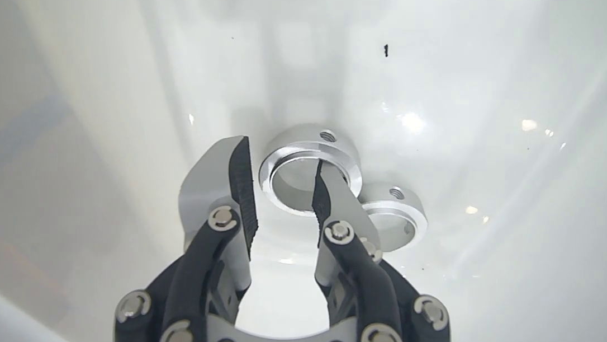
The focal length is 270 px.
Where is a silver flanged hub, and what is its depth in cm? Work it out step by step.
Pixel: (286, 175)
Opposite edges: (262, 188), (355, 147)
Size in the image = sqrt((355 - 262)^2 + (188 - 147)^2) = 102 px
True size: about 4.8 cm
Depth = focal length * true size / size in the image = 270 * 4.8 / 102 = 12.7 cm
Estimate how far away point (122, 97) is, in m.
0.127
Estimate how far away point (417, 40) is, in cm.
9.5
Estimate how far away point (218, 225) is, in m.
0.086
